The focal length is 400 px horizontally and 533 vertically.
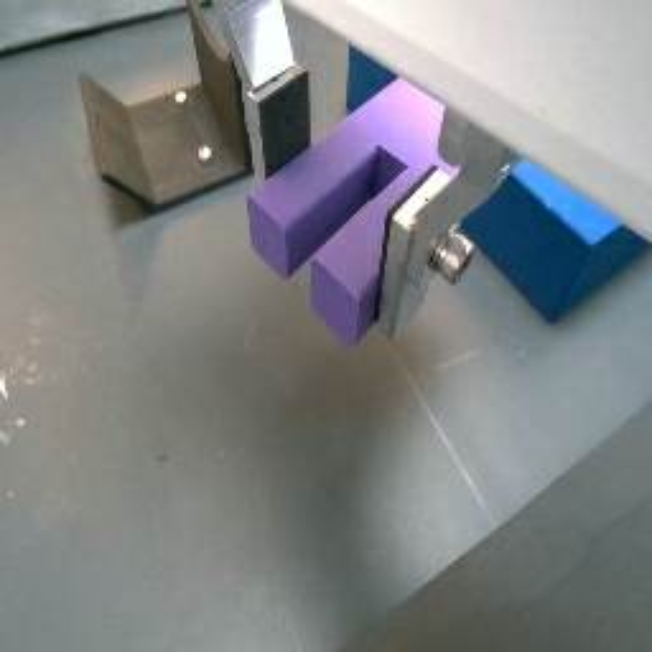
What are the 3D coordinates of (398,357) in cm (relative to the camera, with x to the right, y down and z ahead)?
(4.7, 1.4, 23.1)

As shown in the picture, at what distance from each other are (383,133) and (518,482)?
141 millimetres

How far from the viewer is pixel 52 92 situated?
0.386m

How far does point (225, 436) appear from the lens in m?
0.209

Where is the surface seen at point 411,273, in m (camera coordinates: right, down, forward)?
(0.028, -0.012, 0.118)

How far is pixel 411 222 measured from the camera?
10.6cm

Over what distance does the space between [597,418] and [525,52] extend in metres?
0.204

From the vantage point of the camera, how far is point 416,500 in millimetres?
192

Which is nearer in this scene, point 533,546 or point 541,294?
point 533,546

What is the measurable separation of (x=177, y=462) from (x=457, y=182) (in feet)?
0.551

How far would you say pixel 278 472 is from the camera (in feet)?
0.654

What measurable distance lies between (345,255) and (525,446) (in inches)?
5.46

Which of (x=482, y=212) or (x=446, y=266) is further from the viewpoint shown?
(x=482, y=212)

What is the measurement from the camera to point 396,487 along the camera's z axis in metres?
0.195

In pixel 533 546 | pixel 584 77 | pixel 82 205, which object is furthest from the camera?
pixel 82 205

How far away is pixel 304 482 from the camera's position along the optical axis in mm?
197

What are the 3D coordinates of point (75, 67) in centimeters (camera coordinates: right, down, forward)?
(-25.4, -20.3, 41.1)

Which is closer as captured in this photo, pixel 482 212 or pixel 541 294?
pixel 541 294

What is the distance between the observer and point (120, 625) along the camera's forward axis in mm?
168

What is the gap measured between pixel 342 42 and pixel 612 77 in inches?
16.90

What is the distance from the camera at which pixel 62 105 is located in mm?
375

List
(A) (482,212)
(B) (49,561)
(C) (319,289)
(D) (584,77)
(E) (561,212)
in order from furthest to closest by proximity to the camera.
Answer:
(A) (482,212), (E) (561,212), (B) (49,561), (C) (319,289), (D) (584,77)

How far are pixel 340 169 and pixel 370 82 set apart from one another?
204 mm
